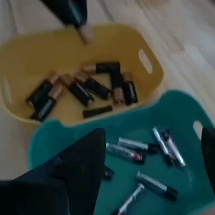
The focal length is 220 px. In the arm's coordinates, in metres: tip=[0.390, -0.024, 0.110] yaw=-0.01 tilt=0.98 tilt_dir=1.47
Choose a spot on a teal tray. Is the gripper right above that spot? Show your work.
Teal tray: pixel (49, 148)
Spot straight below the gripper: (123, 190)
Offset right in the image ≈ -0.066 m
Offset up in the image ≈ 0.021 m
Image right, in the arm's axes = (cos(yaw), sin(yaw)) = (cos(-0.01), sin(-0.01)) = (1.000, -0.010)
Image up, in the arm's axes = (-sin(yaw), cos(yaw)) = (0.010, 1.000)
Move = offset right * image right + offset up * image up = -0.066 * (1.000, -0.010) + 0.021 * (0.010, 1.000) = (-0.066, 0.022) m
New position = tip + move = (0.390, -0.024) + (-0.066, 0.022) = (0.324, -0.002) m
Distance to move = sqrt((-0.066)^2 + 0.022^2) = 0.070 m
Lined up (within 0.02 m)? 0.070 >= 0.02, so no
